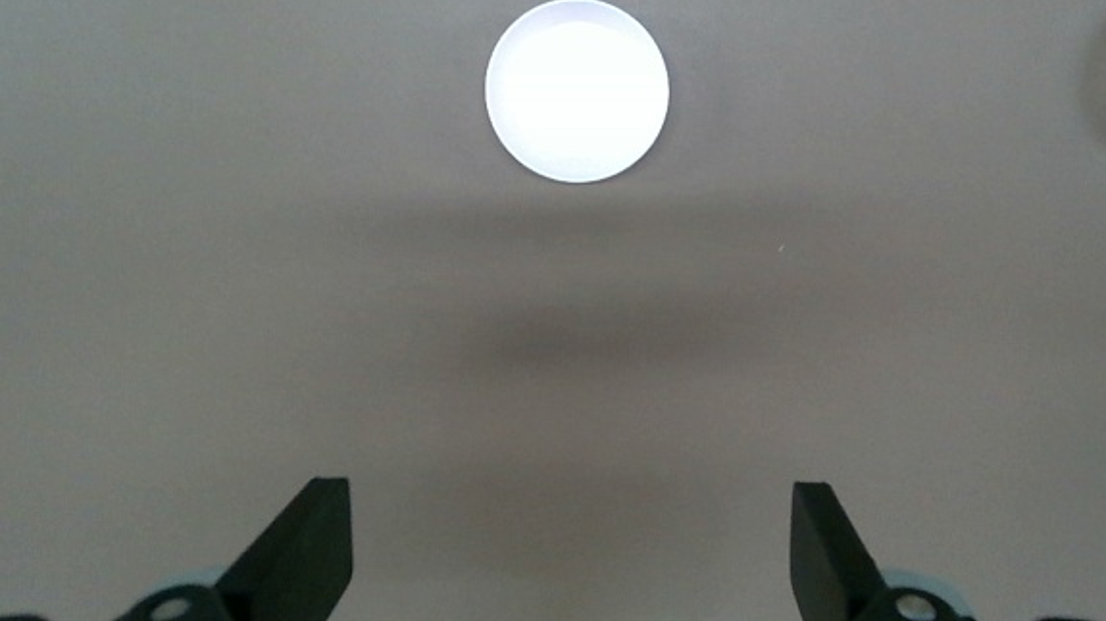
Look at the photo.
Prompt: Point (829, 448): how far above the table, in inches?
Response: 0.0 inches

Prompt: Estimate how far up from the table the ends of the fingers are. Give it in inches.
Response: 15.2 inches

